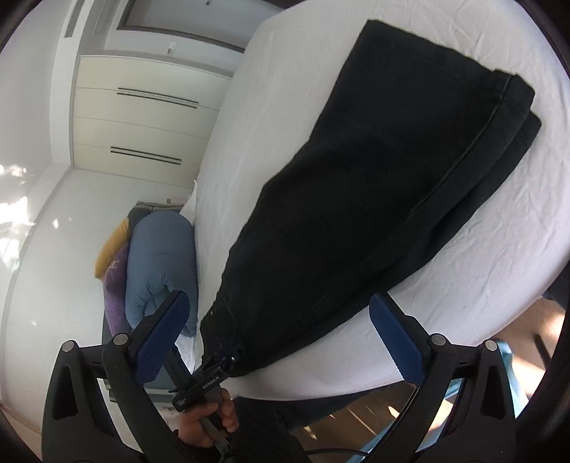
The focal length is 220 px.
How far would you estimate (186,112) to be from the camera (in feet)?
6.68

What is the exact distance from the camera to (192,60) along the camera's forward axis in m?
1.69

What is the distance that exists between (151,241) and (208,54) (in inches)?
89.72

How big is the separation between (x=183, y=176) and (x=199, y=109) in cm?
94.9

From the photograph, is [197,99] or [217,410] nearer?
[217,410]

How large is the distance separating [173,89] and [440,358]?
2.60 metres

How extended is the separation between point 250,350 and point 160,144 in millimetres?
2614

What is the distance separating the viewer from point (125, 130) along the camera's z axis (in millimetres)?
1924

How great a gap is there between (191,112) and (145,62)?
2.761ft

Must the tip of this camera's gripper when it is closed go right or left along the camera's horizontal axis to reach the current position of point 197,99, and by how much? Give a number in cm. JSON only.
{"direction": "left", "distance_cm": 88.6}

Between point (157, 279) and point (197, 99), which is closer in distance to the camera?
point (157, 279)

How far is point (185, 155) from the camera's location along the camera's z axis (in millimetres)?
2440

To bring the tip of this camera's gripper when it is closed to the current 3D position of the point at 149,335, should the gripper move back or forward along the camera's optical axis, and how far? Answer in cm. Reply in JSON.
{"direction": "back", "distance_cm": 5.4}

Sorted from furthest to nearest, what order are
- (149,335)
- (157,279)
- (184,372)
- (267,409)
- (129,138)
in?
(129,138) → (157,279) → (267,409) → (184,372) → (149,335)

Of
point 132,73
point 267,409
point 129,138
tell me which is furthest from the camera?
point 129,138

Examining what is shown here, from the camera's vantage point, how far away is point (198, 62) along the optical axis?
1712 mm

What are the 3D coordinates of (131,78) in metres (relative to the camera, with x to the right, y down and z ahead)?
(-1.545, -1.593, 1.504)

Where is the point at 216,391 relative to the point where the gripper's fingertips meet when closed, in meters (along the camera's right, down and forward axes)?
(-0.136, 0.303, 0.237)

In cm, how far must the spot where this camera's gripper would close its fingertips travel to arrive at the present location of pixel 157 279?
100.1

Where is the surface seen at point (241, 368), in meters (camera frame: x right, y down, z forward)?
(-0.089, 0.313, 0.432)

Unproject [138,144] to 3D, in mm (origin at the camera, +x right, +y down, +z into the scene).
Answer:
(-1694, -1032, 2122)

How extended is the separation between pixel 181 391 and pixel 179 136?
2580 millimetres

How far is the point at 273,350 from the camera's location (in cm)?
33.3

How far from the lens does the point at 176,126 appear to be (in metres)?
2.13

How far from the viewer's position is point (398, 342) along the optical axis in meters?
0.08

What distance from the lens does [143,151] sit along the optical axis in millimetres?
2211
